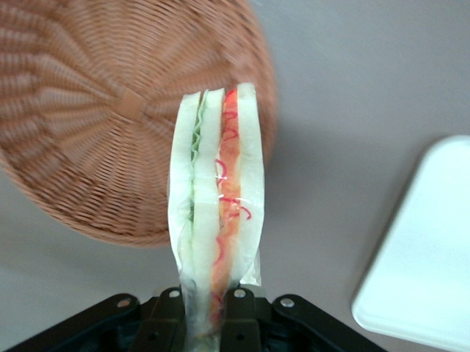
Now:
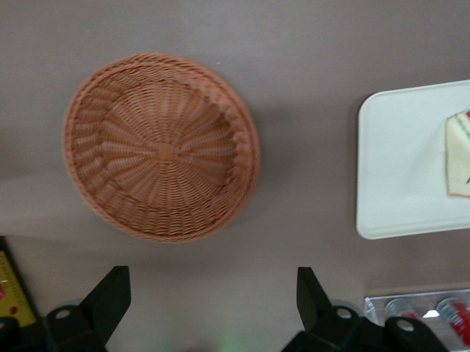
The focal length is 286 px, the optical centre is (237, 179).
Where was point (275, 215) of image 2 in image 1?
hidden
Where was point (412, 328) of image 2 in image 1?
on the gripper
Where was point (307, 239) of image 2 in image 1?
hidden
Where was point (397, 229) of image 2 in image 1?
[403, 328]
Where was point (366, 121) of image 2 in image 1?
[429, 171]
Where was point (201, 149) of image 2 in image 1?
hidden
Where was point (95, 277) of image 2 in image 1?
out of view
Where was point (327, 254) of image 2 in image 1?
hidden
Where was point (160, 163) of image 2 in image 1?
[118, 119]
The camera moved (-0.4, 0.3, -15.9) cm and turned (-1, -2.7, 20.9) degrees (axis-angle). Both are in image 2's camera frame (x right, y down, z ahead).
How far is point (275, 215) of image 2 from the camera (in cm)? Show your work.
Match in image 1: hidden, so can't triangulate
Depth by eye ≈ 52.2 cm
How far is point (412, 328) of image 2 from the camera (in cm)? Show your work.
Match in image 1: it moves with the camera, so can't triangulate
Depth by eye ≈ 9.2 cm
